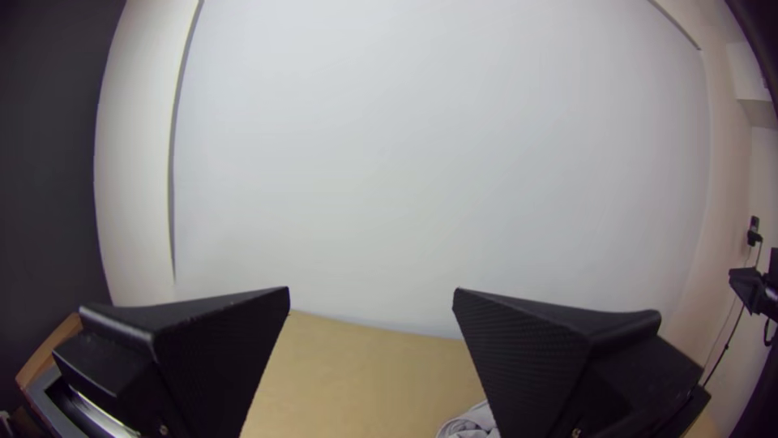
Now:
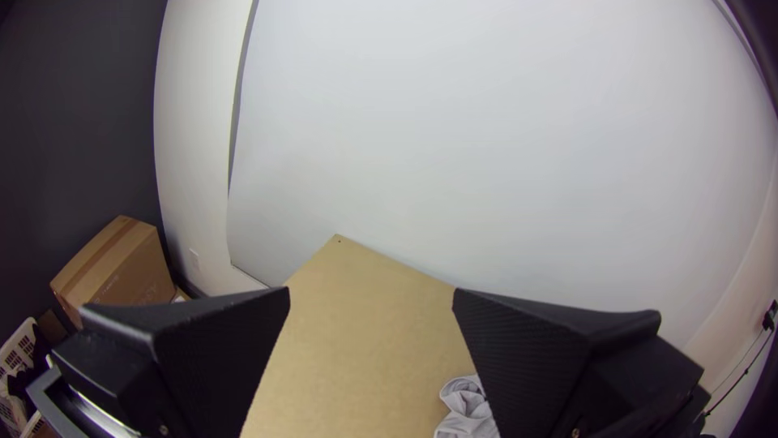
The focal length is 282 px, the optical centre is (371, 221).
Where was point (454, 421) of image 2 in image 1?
out of view
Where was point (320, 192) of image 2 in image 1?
[263, 264]
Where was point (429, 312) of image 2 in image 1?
[401, 363]
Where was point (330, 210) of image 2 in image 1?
[276, 281]
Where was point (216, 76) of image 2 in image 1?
[150, 156]
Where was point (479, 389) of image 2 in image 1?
[477, 425]
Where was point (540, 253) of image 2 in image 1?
[501, 275]
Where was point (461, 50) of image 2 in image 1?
[379, 93]
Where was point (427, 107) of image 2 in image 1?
[354, 157]
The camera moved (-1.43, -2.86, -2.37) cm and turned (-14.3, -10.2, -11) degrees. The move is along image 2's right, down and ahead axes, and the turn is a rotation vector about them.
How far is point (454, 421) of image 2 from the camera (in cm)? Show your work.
Match in image 1: out of view, so can't triangulate
Depth ~ 36.6 cm
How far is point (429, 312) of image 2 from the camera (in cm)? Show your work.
Match in image 1: (401, 363)
Lens distortion: too large to triangulate
Depth ~ 58.7 cm
